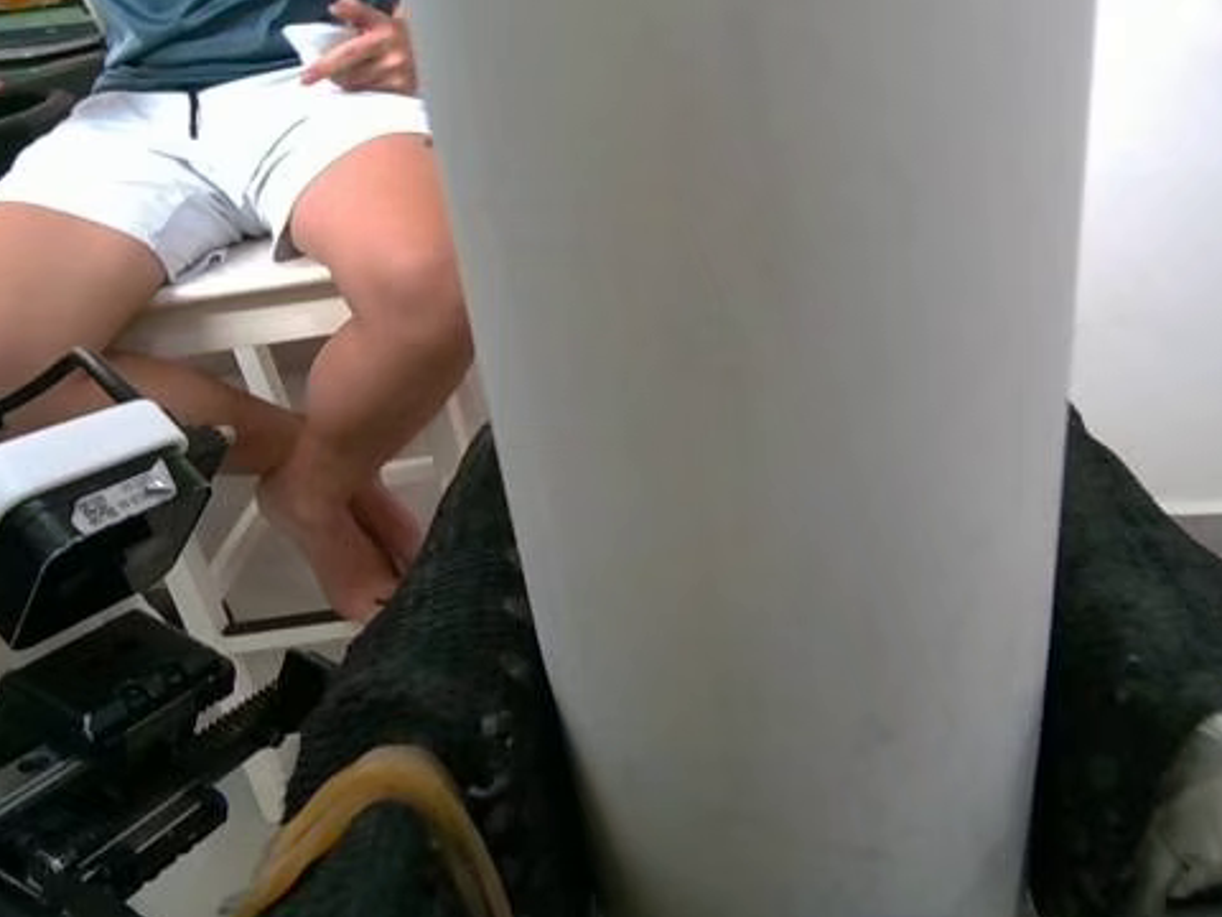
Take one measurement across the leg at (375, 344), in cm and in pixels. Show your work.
Actual size ≈ 44.1 cm
Edges: (347, 614), (397, 136)
Size in the image = sqrt((397 - 347)^2 + (614 - 136)^2) = 481 px
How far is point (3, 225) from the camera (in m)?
0.824
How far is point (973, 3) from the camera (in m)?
0.060
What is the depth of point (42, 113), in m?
1.016
